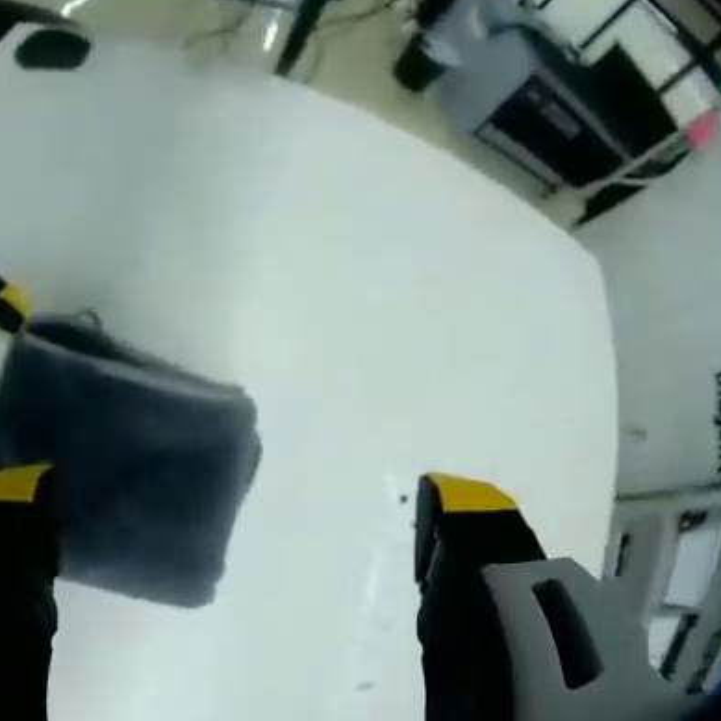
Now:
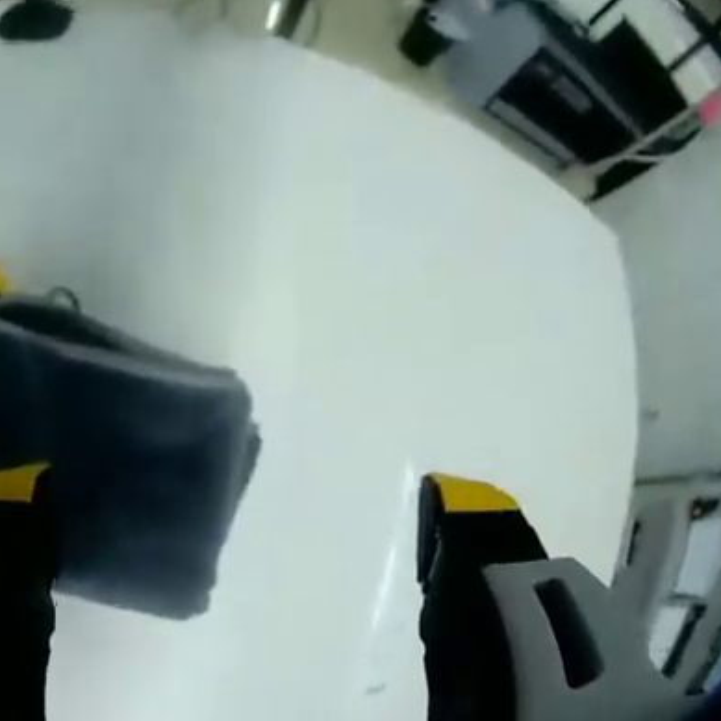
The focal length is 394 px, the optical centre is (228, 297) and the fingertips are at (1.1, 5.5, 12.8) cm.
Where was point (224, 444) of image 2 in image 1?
[230, 452]
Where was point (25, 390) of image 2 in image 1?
[55, 401]
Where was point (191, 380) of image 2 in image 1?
[202, 394]
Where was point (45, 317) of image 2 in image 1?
[75, 336]
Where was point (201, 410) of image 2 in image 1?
[209, 421]
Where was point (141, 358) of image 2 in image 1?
[158, 374]
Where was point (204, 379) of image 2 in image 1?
[214, 392]
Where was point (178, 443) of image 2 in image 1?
[187, 450]
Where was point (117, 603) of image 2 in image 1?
[128, 592]
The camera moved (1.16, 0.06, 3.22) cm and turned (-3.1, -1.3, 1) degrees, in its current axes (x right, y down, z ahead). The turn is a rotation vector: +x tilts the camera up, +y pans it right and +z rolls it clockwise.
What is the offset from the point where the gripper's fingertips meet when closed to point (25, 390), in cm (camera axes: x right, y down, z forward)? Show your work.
Same point in image 1: (55, 401)
Lens distortion: too large to triangulate
Depth: about 19.2 cm
Right of the camera: about -11.2 cm
Down from the camera: about 5.1 cm
Offset = (right, down, depth) - fingertips = (-11.2, 5.1, 19.2) - (1.1, 5.5, 12.8) = (-12.3, -0.4, 6.4) cm
Is that point where the fingertips would close? no
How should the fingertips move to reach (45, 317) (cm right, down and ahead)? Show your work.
Same point in image 1: (75, 336)
Lens distortion: too large to triangulate
Depth: about 21.8 cm
Right of the camera: about -11.0 cm
Down from the camera: about 1.2 cm
Offset = (right, down, depth) - fingertips = (-11.0, 1.2, 21.8) - (1.1, 5.5, 12.8) = (-12.1, -4.3, 9.0) cm
Is that point where the fingertips would close? no
